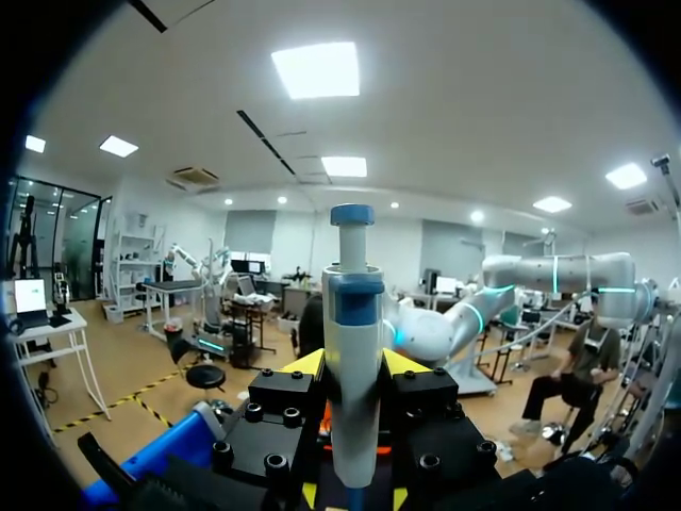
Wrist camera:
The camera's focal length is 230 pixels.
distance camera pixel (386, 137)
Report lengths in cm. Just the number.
217.7
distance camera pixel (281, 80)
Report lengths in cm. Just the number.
127.5
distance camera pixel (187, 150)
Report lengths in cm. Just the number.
214.7
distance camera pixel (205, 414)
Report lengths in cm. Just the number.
19.7
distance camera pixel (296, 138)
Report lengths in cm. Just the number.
226.5
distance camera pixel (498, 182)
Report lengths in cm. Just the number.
269.2
